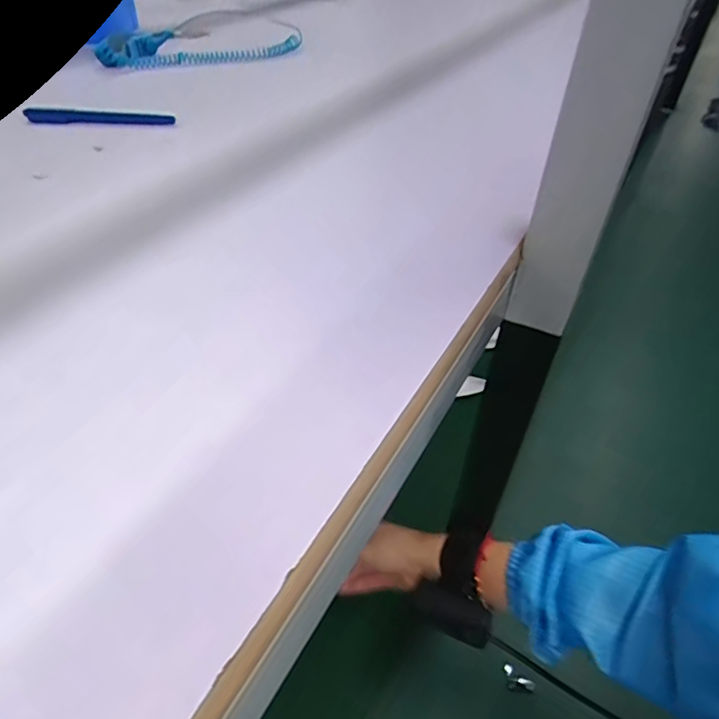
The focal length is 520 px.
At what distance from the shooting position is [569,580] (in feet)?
1.320

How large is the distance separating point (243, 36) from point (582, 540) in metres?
0.736

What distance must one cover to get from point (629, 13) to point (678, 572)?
35.2 cm

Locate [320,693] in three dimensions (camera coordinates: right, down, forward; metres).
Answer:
(-0.044, 0.372, 0.583)

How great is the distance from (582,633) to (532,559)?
6.3cm

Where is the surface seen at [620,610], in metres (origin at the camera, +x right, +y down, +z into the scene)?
(0.193, 0.186, 0.386)

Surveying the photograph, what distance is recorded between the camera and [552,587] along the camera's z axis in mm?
407

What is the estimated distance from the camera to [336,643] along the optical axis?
0.606m

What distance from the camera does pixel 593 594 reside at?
0.396m

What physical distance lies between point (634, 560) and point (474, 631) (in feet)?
0.491

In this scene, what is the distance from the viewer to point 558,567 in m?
0.410

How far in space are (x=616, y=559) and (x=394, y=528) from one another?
0.740 ft

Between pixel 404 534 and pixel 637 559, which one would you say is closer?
pixel 637 559

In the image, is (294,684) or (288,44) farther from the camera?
(288,44)

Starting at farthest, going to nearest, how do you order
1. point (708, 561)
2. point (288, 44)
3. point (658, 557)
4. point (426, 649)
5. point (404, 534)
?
point (288, 44), point (426, 649), point (404, 534), point (658, 557), point (708, 561)

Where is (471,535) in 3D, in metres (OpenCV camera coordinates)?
(0.108, 0.170, 0.507)

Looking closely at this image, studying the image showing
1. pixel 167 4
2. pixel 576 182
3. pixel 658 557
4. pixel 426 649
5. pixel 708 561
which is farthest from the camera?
pixel 167 4

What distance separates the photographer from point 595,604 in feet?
1.291

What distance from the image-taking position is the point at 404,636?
0.608 meters

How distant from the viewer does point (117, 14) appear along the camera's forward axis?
0.727 m

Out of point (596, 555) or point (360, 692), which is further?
point (360, 692)

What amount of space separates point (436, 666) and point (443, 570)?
175 millimetres

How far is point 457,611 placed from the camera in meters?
0.465
